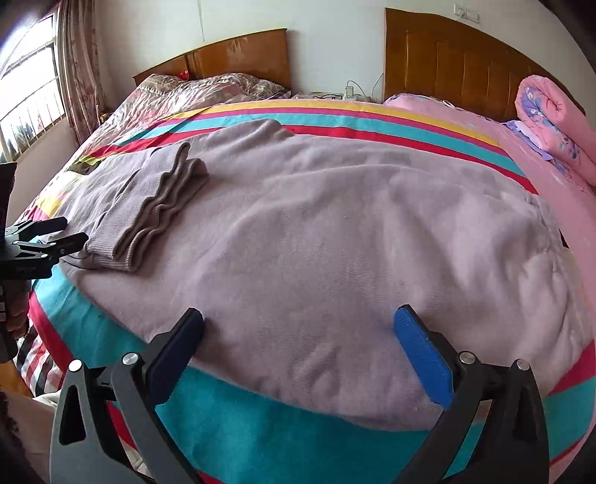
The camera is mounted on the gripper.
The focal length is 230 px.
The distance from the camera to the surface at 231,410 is 9cm.
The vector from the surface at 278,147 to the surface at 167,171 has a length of 12cm.
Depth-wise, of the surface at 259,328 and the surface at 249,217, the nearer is the surface at 259,328.
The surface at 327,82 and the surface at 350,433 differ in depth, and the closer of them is the surface at 350,433.
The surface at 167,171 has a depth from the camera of 19cm.
